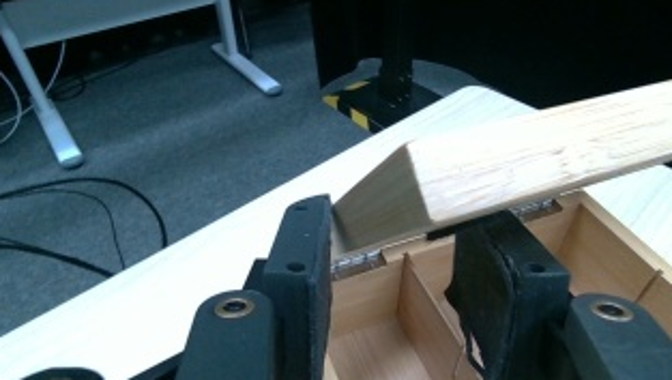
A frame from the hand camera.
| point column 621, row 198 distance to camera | 0.44 m |
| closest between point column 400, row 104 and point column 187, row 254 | point column 187, row 254 |
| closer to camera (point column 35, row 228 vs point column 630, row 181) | point column 630, row 181 |
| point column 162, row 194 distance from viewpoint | 1.44 m |
